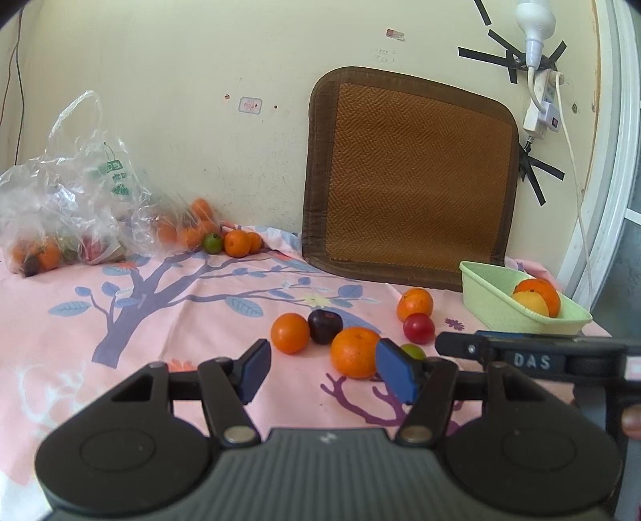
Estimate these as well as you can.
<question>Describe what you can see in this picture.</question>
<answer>A black gripper with blue pads faces a table covered in a pink patterned cloth, with loose fruit, clear plastic bags of fruit, a light green basket and a brown woven mat leaning against a pale wall.</answer>
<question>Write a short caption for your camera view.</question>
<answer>Gripper facing assorted fruit on a pink tablecloth</answer>
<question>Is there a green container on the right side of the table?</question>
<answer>Yes, a light green container sits on the right side of the table.</answer>
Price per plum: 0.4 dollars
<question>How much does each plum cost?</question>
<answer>Each plum costs 0.4 dollars.</answer>
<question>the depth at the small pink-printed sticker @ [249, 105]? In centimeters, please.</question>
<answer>38.4 cm</answer>
